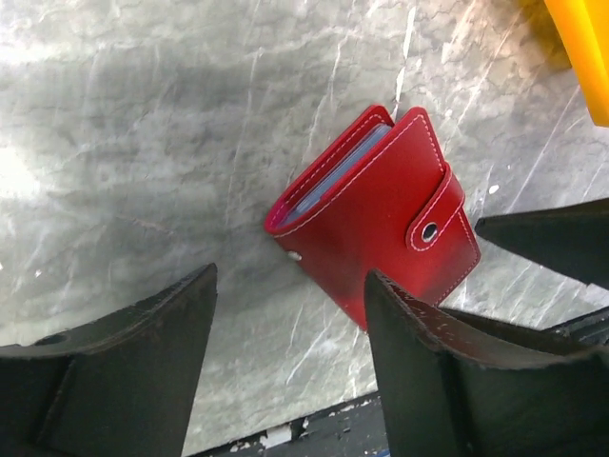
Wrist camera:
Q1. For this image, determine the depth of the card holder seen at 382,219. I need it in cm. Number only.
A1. 15.9

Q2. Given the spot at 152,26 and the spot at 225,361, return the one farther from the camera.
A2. spot at 225,361

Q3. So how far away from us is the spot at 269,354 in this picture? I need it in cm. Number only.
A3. 18.6

